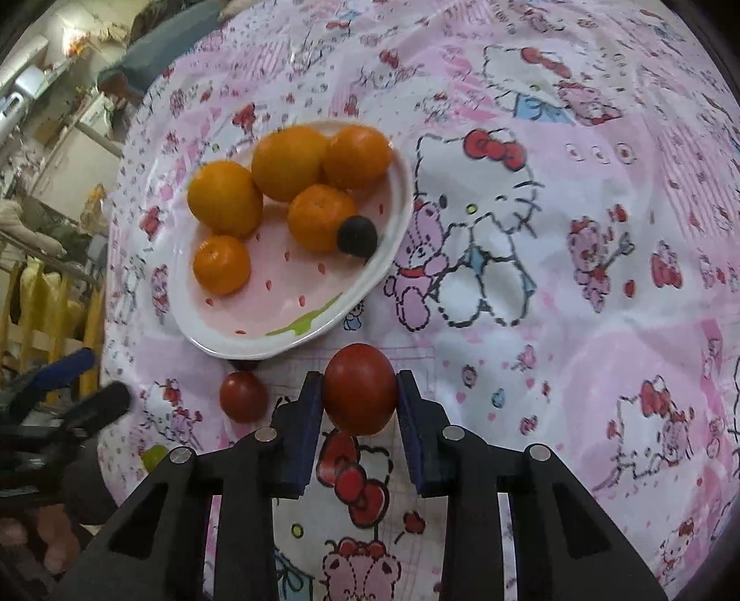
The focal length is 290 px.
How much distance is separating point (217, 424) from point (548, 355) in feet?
0.679

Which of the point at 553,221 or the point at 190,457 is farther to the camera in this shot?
the point at 553,221

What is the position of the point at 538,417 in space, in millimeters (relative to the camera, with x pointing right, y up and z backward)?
(79, -54, -112)

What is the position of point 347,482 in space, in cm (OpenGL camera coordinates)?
(-1.1, -9.5, -13.1)

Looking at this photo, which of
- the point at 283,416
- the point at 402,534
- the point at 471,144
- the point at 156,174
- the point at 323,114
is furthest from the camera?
the point at 156,174

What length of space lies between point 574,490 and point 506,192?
149 millimetres

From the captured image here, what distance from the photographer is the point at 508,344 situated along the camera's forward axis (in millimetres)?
125

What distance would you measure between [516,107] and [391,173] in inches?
4.64

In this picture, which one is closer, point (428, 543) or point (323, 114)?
point (428, 543)

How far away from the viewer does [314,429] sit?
8.5cm

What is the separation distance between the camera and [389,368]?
115 millimetres

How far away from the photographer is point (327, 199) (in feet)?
0.541

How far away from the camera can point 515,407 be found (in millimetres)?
115

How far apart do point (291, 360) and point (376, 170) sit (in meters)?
0.123

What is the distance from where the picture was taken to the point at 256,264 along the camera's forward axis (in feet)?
0.668

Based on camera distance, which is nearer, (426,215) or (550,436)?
(550,436)

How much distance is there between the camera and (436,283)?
0.497 ft

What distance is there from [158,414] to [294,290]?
0.161m

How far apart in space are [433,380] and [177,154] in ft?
1.269

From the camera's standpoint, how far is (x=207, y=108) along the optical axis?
30.1cm

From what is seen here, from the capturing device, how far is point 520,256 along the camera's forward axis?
136 millimetres

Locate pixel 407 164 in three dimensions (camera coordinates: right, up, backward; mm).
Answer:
(23, 84, -164)

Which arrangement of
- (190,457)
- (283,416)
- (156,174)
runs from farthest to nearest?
1. (156,174)
2. (283,416)
3. (190,457)
